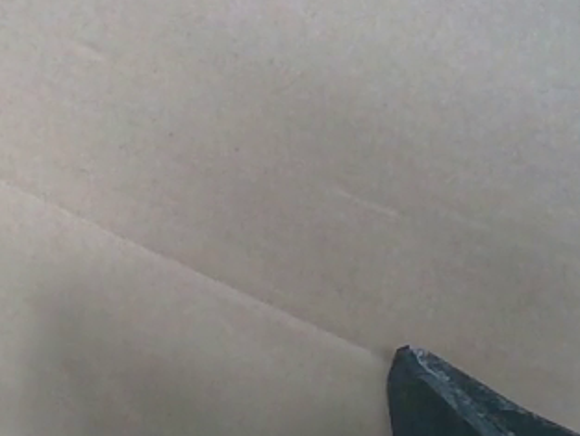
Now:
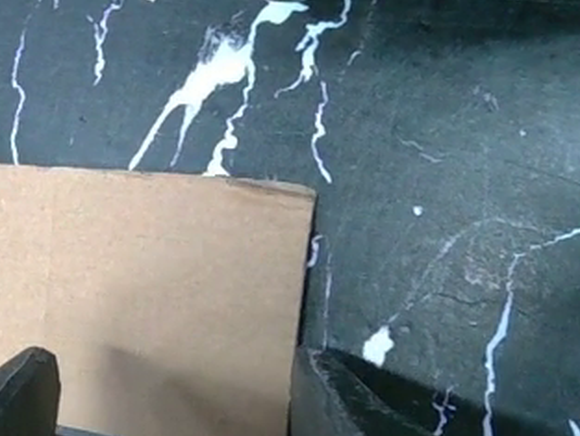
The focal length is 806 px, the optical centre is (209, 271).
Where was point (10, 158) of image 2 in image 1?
out of view
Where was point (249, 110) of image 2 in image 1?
out of view
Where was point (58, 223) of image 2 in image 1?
out of view
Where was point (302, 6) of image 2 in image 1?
out of view
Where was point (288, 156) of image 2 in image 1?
out of view
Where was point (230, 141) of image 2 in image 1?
out of view
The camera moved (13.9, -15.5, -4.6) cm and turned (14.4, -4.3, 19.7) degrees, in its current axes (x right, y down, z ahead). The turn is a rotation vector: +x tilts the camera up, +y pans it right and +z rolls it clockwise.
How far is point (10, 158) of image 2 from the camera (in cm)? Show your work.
Match in image 1: out of view, so can't triangulate
Depth by eye ≈ 18.8 cm
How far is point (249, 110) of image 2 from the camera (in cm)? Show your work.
Match in image 1: out of view, so can't triangulate
Depth by eye ≈ 16.2 cm
